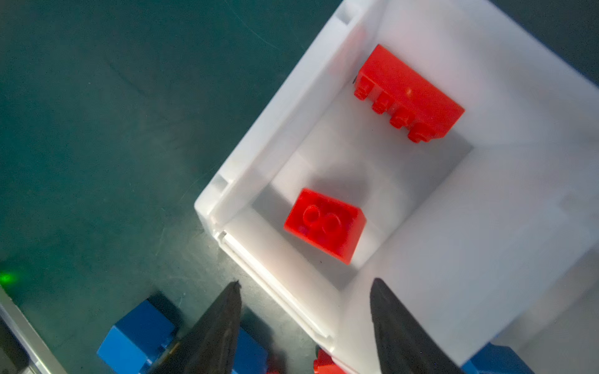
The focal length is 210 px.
Input: Tell me how far into the scene the two-stud red lego at <323, 225> sits, measured from the camera.
A) 21.7 centimeters
B) 13.2 centimeters
Output: B
Input: Tell me how far into the scene pixel <287, 357> sits, measured from the camera.
A) 18.8 centimeters
B) 10.9 centimeters
C) 32.6 centimeters
D) 6.3 centimeters
Output: A
Input: Tell me how far into the scene pixel <353, 42> sits, measured from the camera.
A) 10.0 centimeters
B) 4.7 centimeters
C) 2.3 centimeters
Output: A
Input: Tell me how far into the scene the longer red lego at <408, 93> sits, measured from the camera.
A) 32.5 centimeters
B) 12.9 centimeters
C) 20.5 centimeters
D) 51.7 centimeters
Output: B
Input: Tell me how far into the scene pixel <298, 45> sits, measured from the camera.
A) 10.1 centimeters
B) 16.8 centimeters
Output: B
